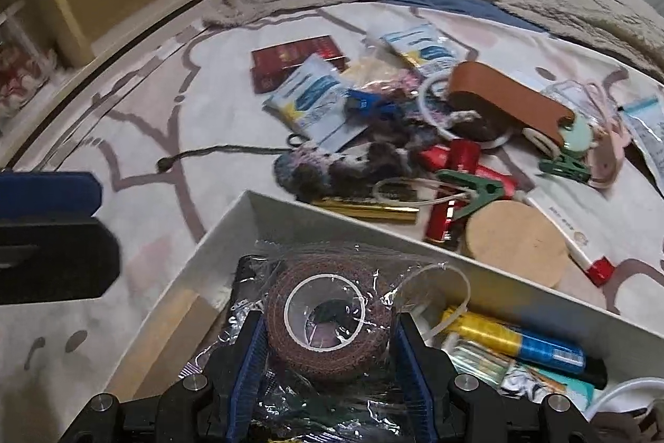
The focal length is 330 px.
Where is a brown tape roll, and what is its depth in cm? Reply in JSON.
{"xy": [328, 321], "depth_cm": 10.7}
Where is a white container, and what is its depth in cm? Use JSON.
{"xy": [525, 302], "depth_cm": 12.4}
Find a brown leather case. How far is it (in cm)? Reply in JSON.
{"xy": [478, 87], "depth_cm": 20.8}
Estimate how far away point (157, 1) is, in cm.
59.6
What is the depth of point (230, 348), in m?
0.091
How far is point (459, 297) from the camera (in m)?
0.140
